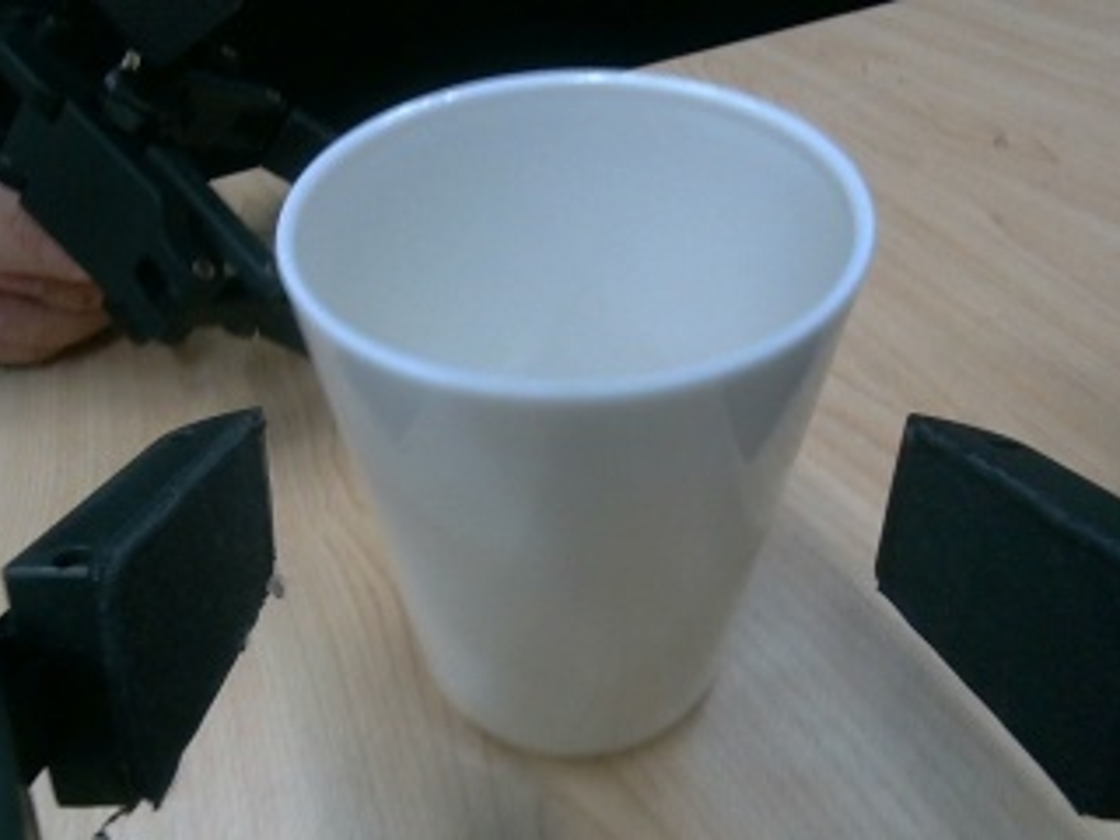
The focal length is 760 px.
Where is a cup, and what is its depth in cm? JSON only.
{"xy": [575, 236], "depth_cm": 13.3}
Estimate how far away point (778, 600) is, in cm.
16.6
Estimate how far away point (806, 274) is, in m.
0.11
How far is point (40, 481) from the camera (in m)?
0.21
